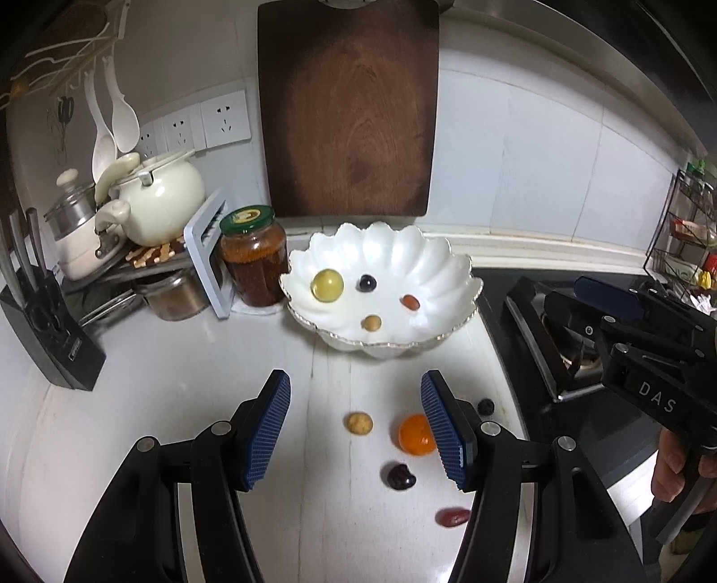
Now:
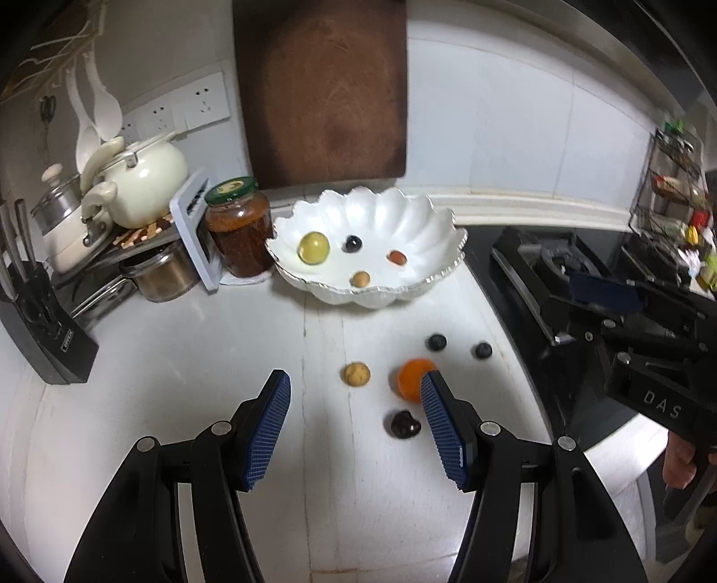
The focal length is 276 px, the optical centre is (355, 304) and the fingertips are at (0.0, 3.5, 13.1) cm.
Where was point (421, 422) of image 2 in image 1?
[416, 475]
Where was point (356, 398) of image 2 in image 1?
[357, 446]
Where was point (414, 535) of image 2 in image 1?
[397, 576]
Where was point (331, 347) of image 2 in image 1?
[337, 392]
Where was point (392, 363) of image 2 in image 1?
[395, 416]
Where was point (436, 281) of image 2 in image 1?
[447, 336]
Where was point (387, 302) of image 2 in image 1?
[396, 354]
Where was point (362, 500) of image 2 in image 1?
[353, 541]
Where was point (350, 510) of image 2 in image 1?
[340, 549]
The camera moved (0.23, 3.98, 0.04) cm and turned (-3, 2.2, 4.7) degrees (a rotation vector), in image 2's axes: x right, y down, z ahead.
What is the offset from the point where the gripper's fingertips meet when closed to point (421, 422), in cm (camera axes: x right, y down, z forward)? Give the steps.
In image 1: (416, 475)
Lens distortion: too large to triangulate
Depth ≈ 25.3 cm
Right of the camera ≈ 6.6 cm
Down from the camera ≈ 11.9 cm
Offset = (right, down, depth) - fingertips = (6.6, 11.9, 25.3) - (0.0, 3.5, 13.1) = (6.6, 8.4, 12.2) cm
Between the fingers? no
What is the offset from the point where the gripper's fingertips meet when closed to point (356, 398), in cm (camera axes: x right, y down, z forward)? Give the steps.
In image 1: (357, 446)
Lens distortion: too large to triangulate
Depth ≈ 27.9 cm
Right of the camera ≈ 0.2 cm
Down from the camera ≈ 9.9 cm
Offset = (right, down, depth) - fingertips = (0.2, 9.9, 27.9) - (0.0, 3.5, 13.1) = (0.2, 6.4, 14.8) cm
Between the fingers? no
